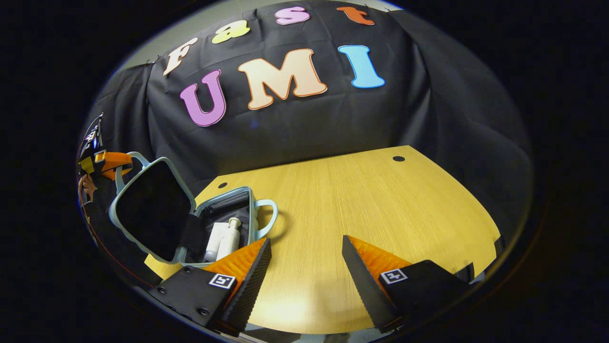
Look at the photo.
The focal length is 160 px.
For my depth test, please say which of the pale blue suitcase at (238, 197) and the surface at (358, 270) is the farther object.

pale blue suitcase at (238, 197)

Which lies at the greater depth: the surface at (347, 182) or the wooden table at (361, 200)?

surface at (347, 182)

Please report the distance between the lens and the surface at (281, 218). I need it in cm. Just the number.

44.2

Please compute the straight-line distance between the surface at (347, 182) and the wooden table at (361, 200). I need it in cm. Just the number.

12.2

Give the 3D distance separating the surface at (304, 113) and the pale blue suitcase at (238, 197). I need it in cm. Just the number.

49.5

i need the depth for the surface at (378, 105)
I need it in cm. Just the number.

58.9

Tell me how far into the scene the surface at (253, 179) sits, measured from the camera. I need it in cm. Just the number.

72.1

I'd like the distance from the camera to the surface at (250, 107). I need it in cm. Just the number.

60.1

